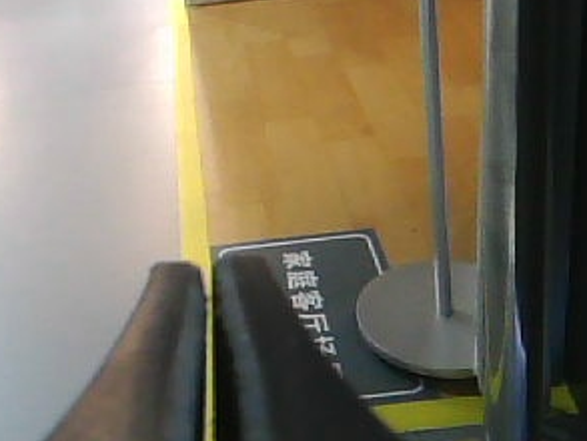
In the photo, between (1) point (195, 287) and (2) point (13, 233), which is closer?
(1) point (195, 287)

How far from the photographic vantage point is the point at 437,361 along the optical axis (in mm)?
1462

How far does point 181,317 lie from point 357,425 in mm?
25

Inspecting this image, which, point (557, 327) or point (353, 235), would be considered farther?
point (353, 235)

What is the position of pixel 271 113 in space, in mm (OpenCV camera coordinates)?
(-51, -248, 2308)

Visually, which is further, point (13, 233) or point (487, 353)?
point (13, 233)

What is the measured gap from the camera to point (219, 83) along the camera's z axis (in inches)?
97.42

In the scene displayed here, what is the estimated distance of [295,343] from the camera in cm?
9.6

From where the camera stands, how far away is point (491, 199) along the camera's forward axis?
1056mm

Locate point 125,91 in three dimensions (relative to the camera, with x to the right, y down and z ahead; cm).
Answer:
(-42.8, -32.4, 247.2)

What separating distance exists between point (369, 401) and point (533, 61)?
0.717m

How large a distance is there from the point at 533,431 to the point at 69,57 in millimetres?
1906

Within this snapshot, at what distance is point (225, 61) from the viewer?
8.457 feet

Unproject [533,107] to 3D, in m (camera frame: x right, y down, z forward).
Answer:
(0.224, -0.107, 0.947)

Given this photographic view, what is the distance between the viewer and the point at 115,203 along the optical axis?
2037 millimetres

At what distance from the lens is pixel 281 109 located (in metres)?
2.313

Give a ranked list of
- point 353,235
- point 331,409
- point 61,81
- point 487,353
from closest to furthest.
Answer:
point 331,409
point 487,353
point 353,235
point 61,81

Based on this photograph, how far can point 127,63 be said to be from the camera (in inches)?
102.97

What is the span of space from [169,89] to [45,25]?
2.254ft

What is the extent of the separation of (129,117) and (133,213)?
427mm

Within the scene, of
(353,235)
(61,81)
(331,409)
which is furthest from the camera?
(61,81)

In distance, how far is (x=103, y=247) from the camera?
1918 mm

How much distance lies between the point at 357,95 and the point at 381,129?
0.177 metres
